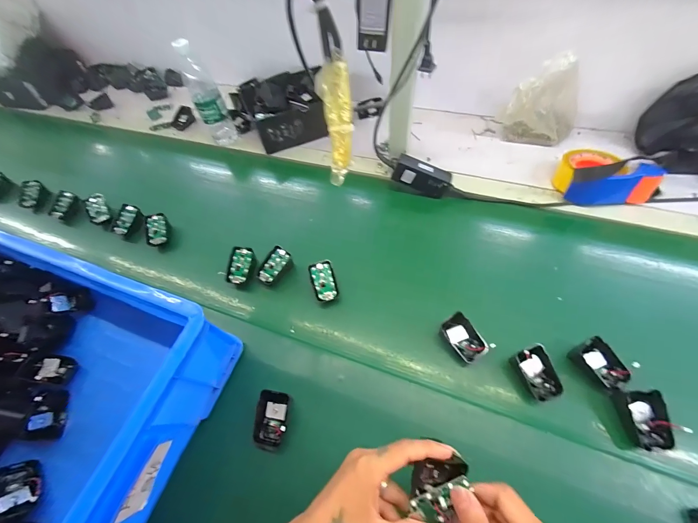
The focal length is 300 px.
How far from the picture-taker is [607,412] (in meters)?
0.392

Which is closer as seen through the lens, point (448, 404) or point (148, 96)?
point (448, 404)

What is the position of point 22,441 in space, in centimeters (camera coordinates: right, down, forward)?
(-48.2, 26.6, 44.2)

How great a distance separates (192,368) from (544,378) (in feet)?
1.544

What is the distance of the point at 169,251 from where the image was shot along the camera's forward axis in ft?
2.107

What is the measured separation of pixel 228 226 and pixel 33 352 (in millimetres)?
420

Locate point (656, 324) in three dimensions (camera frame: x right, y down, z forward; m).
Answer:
(1.035, 0.211, 1.010)

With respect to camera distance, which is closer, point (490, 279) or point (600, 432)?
point (600, 432)

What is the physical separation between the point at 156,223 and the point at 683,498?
0.929 metres

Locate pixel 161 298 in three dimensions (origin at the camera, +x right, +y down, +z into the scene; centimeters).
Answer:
(-23.9, 4.8, 38.1)

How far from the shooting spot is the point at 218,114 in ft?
2.424

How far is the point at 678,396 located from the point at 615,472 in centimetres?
96.7

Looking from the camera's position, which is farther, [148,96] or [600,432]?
[148,96]

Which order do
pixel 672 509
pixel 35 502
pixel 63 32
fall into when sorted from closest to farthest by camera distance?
pixel 672 509
pixel 35 502
pixel 63 32

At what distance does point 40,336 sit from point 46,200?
46.6 cm

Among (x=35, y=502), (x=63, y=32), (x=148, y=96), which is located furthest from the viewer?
(x=63, y=32)

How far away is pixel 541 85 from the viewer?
59.1 centimetres

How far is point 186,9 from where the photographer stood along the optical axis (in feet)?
4.197

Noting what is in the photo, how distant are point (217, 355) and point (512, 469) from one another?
418mm

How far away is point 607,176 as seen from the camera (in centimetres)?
52.9

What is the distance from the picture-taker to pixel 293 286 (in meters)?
0.559

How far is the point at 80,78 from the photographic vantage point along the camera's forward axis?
1122 millimetres

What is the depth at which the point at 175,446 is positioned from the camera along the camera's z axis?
15.88 inches
